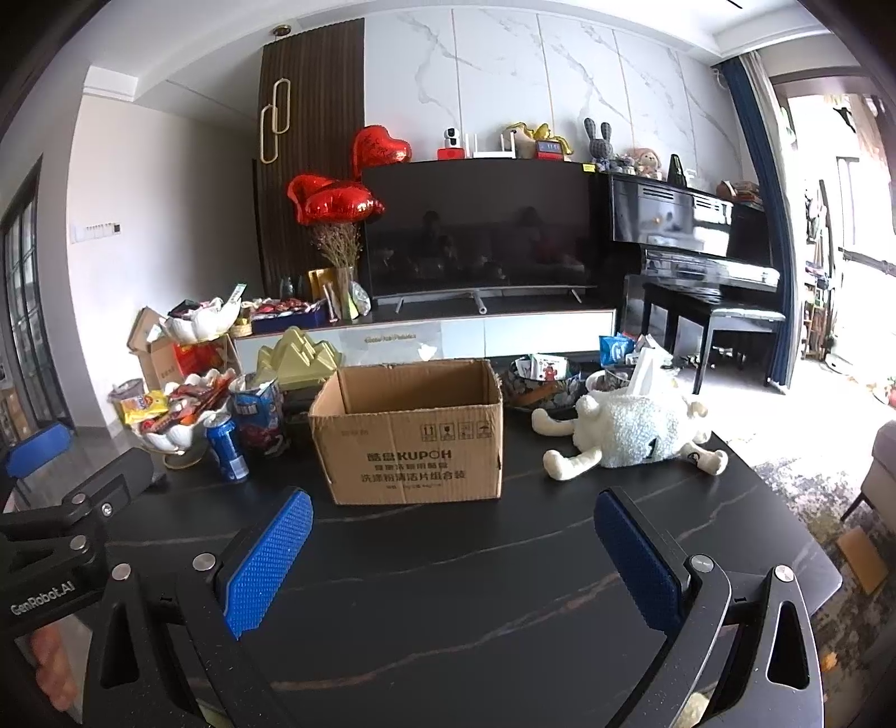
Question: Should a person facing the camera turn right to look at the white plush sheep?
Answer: no

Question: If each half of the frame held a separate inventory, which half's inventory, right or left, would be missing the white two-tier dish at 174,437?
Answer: right

